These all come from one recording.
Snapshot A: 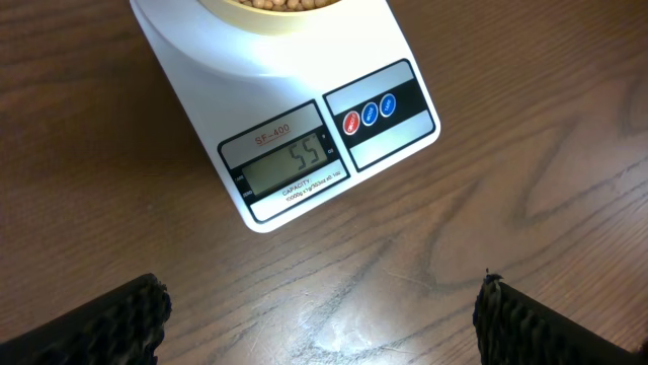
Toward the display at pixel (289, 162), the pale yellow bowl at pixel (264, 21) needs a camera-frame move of 6 mm to the right, 63 mm down and 53 mm forward.
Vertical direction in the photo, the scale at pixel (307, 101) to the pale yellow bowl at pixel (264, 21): up.
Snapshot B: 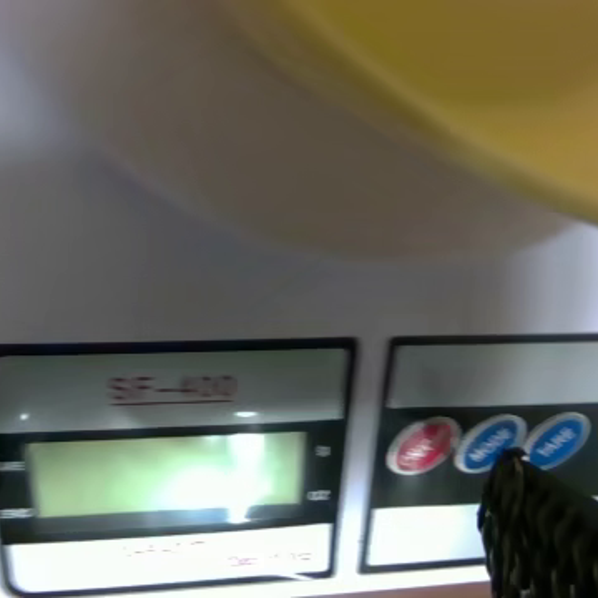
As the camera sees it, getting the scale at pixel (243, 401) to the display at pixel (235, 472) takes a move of 2 mm to the left, 15 mm down and 5 mm forward.
